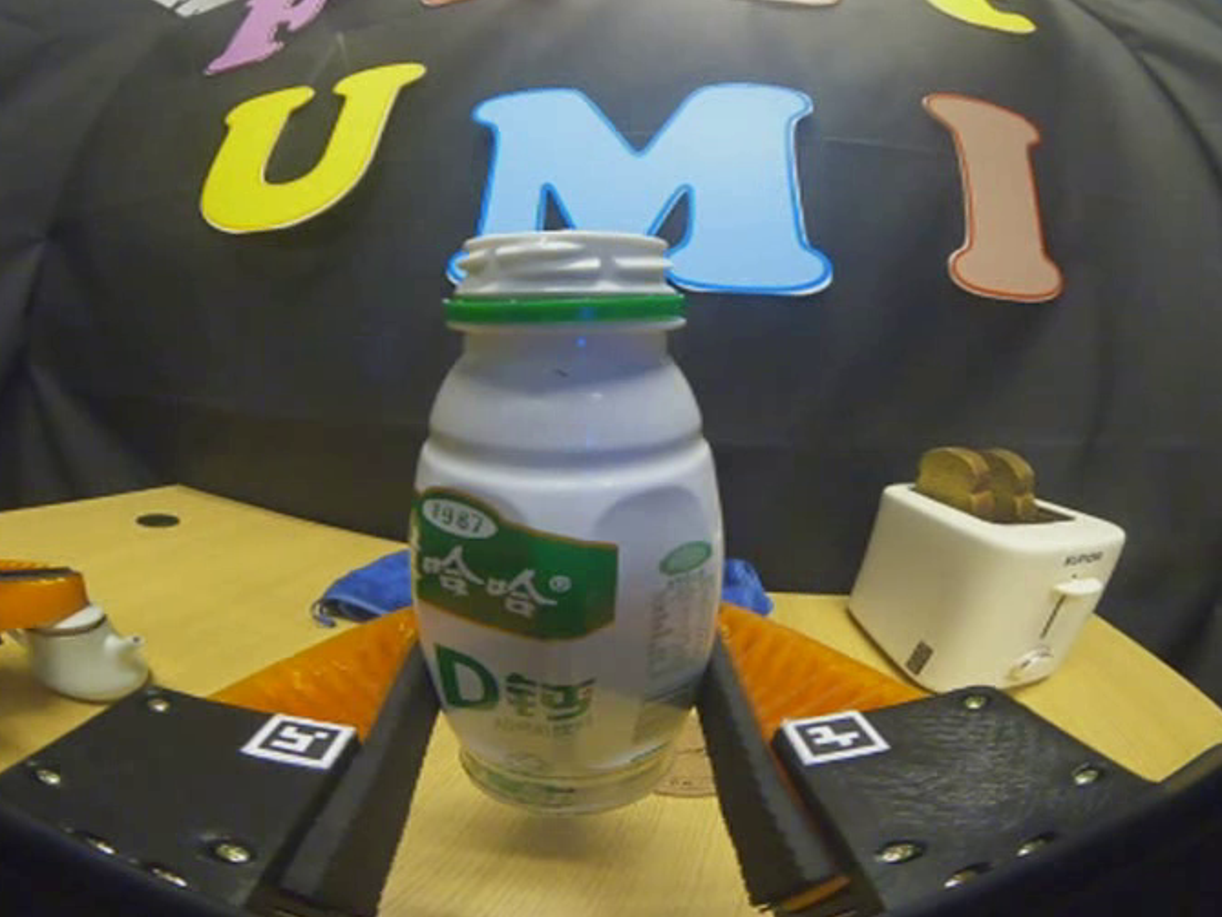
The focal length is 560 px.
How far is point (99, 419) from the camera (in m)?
0.623
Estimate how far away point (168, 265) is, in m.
0.603
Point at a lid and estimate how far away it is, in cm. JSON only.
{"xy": [556, 276], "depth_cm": 8.1}
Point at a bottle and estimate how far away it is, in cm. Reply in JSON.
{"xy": [565, 523], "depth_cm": 8.1}
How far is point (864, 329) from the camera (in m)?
0.441
